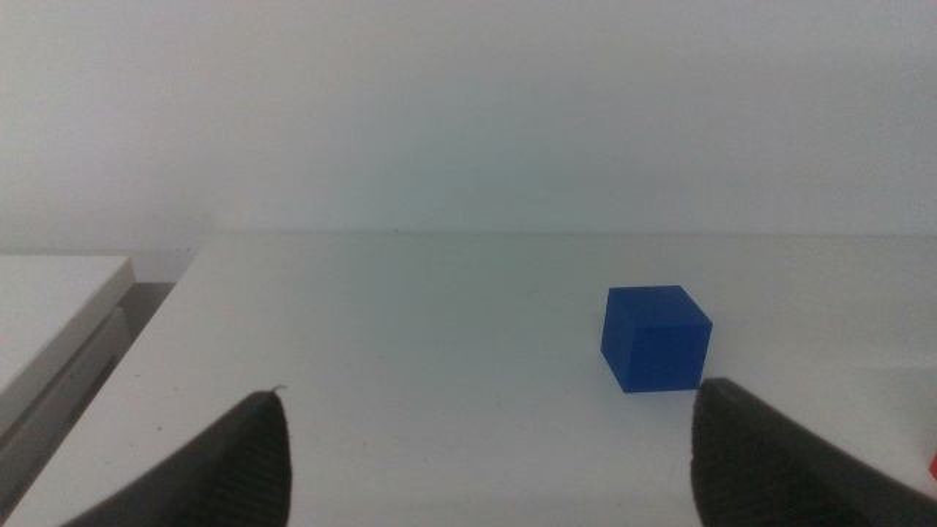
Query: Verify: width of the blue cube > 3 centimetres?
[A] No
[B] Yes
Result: B
